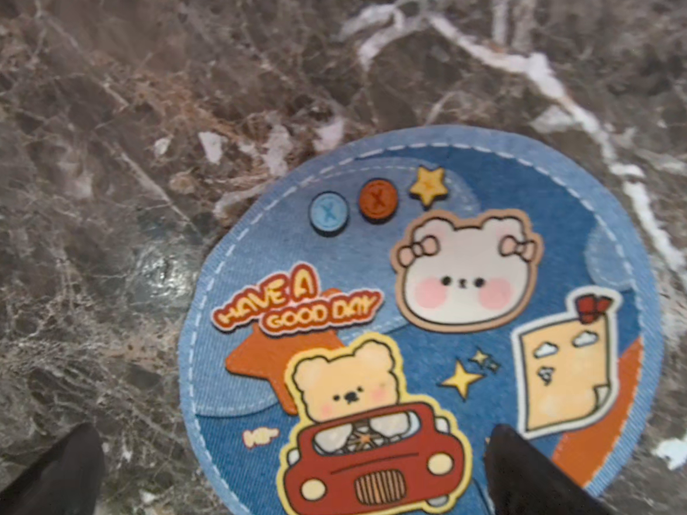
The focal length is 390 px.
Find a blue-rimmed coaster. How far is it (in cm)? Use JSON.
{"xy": [427, 296], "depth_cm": 14.4}
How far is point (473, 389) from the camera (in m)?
0.15
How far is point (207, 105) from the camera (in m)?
0.13
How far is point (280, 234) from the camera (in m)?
0.14
